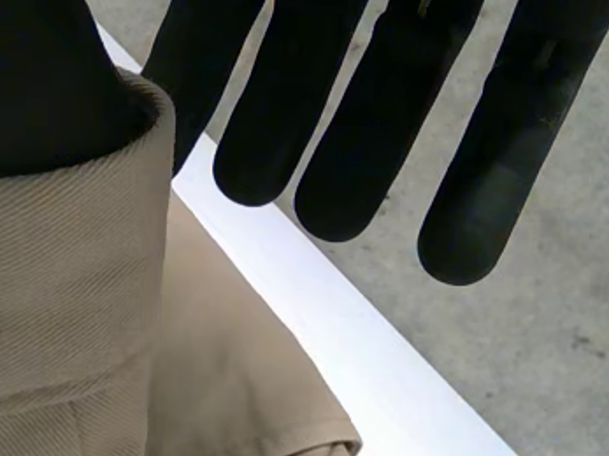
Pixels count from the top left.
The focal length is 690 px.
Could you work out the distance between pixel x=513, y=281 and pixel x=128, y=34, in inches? Approximately 17.2 inches.
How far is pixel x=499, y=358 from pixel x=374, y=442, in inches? Approximately 9.0 inches.
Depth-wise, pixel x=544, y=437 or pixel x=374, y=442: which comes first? Pixel x=374, y=442.
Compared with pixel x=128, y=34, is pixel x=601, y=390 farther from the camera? No.
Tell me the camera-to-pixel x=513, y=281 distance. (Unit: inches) Approximately 23.9 inches.
